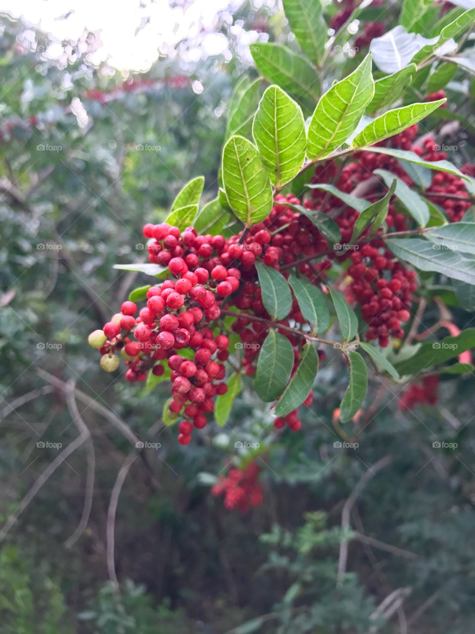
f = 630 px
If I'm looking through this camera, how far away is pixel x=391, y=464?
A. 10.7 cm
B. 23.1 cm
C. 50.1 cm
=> C
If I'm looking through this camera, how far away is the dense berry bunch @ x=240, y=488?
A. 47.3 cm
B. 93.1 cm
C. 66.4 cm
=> A
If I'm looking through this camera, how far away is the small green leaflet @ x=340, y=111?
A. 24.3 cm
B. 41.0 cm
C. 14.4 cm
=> A
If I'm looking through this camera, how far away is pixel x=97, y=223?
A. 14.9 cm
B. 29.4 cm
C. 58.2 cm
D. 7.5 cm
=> C
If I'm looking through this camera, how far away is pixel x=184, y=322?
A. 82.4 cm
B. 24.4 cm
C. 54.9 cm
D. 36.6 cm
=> B
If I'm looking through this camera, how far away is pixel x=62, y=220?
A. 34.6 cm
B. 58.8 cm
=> B
